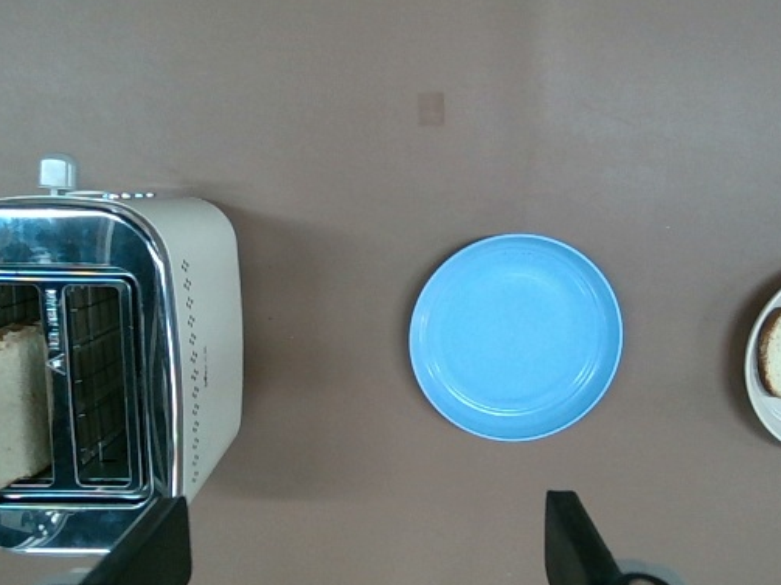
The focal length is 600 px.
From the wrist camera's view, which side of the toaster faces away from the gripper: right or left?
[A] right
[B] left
[B]
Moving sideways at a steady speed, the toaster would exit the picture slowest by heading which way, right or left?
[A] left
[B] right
[B]
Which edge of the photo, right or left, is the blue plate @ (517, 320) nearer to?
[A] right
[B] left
[A]
